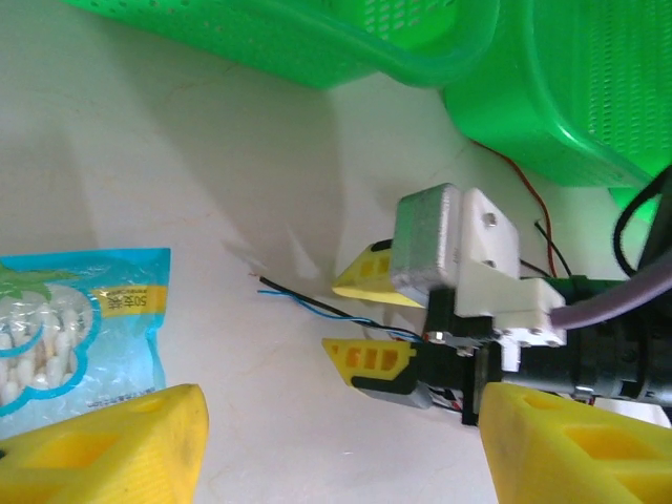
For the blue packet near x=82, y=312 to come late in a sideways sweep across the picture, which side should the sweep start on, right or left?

right

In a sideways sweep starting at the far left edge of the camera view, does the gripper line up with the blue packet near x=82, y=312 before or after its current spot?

before

